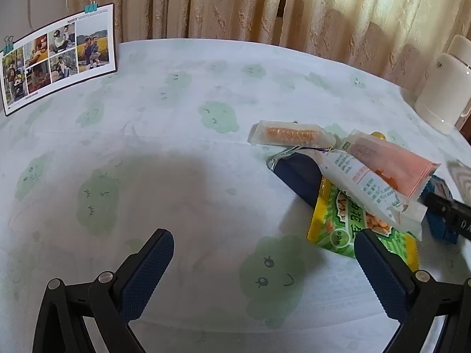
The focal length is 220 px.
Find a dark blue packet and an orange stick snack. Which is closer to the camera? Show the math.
Dark blue packet: at (297, 172), depth ~ 19.0 cm
Orange stick snack: at (290, 137), depth ~ 22.1 cm
Depths: 19.0 < 22.1
Closer to the camera: dark blue packet
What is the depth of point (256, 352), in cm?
9.7
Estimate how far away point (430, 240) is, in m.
0.17
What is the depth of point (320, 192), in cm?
16.1
